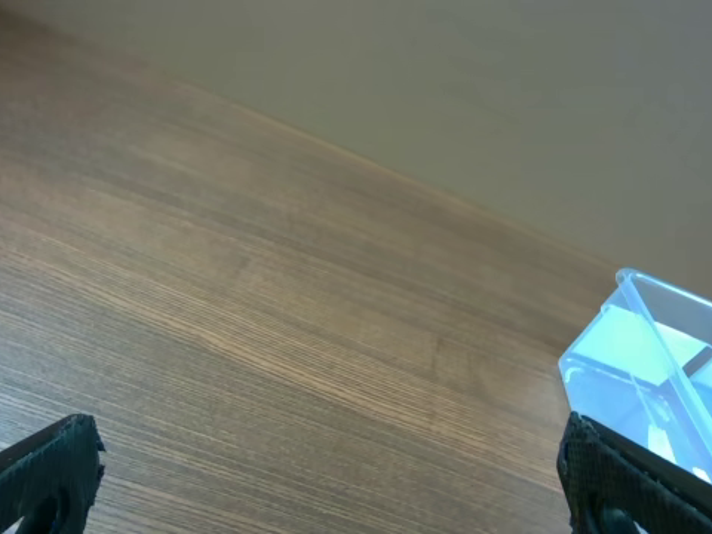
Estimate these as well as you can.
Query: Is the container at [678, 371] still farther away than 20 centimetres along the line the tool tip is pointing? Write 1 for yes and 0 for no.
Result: 0
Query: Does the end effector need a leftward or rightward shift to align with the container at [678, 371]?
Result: Pretty sure it's right.
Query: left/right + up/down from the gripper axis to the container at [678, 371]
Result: Move the gripper 20.1 centimetres to the right and 10.3 centimetres down.
